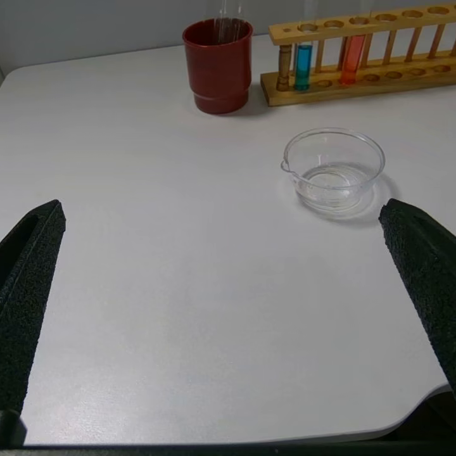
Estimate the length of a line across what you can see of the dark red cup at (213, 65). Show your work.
True span ≈ 7.4 cm
Endpoints: (187, 65), (250, 67)
Span in pixels = √((250 − 187)² + (67 − 65)²) = 63 px
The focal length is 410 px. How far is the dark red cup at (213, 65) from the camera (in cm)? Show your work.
Distance from the camera = focal length × true span ÷ span in pixels = 410 × 7.4 ÷ 63 = 48.2 cm
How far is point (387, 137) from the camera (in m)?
0.447
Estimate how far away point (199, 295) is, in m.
0.333
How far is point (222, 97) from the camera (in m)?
0.494
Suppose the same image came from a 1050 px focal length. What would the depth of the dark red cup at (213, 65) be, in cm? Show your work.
Distance from the camera = focal length × true span ÷ span in pixels = 1050 × 7.4 ÷ 63 = 123.3 cm
